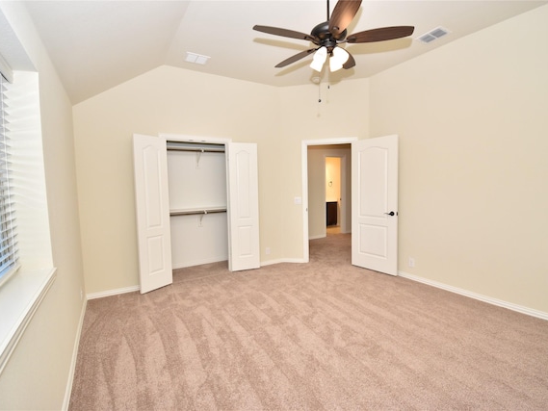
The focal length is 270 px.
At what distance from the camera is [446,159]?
3425 mm

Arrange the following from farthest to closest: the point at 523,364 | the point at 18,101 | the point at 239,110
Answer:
the point at 239,110
the point at 523,364
the point at 18,101

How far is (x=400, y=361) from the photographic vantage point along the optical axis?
210cm

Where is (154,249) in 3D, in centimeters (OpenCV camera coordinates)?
(-158, 58, 358)

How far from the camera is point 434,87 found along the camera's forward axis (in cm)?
348

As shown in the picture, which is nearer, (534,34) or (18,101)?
(18,101)

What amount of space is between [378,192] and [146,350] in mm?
3503

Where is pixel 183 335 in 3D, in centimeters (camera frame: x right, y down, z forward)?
(-84, 120, 251)

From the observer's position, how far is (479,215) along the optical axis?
124 inches

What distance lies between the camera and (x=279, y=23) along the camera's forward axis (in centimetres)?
278

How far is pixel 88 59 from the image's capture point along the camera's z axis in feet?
8.05

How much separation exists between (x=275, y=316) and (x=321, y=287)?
97 centimetres

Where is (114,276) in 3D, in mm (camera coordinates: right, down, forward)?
(-2102, 935, 3556)

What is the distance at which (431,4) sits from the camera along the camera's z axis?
251 centimetres

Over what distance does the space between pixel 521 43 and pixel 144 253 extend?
4761 mm

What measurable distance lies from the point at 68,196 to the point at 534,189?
4.59m

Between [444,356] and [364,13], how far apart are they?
3.10m

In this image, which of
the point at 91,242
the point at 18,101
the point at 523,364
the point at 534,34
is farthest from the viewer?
the point at 91,242

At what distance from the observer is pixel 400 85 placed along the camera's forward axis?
3.87 m

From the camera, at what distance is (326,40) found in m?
2.14

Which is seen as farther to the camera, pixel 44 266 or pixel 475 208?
pixel 475 208

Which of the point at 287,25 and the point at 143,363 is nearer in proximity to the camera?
the point at 143,363

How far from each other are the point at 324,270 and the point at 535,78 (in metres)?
3.30
